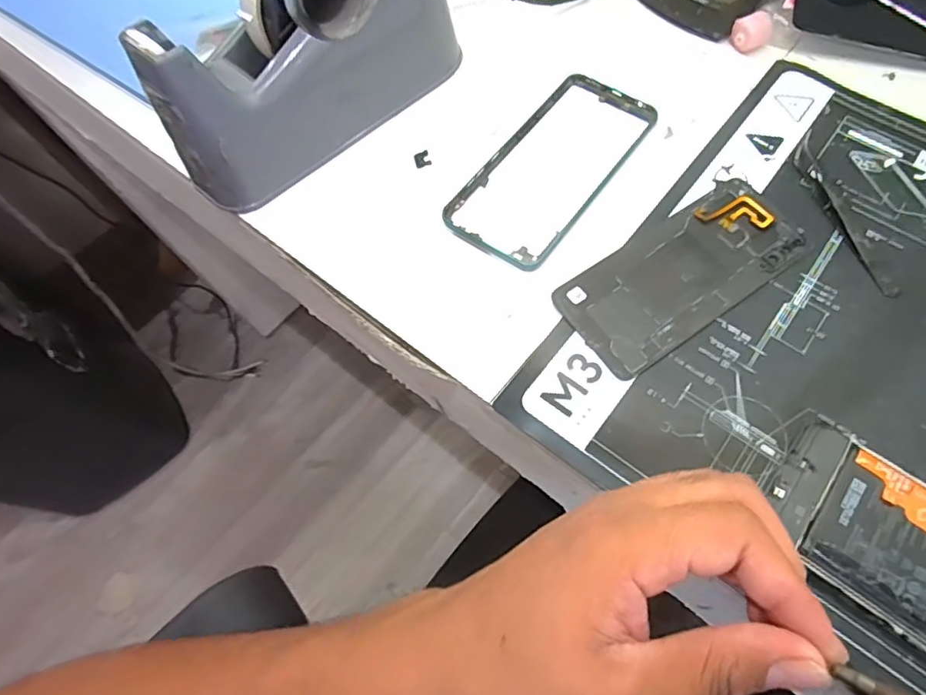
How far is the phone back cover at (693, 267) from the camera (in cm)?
34.6
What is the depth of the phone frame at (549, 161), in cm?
38.8
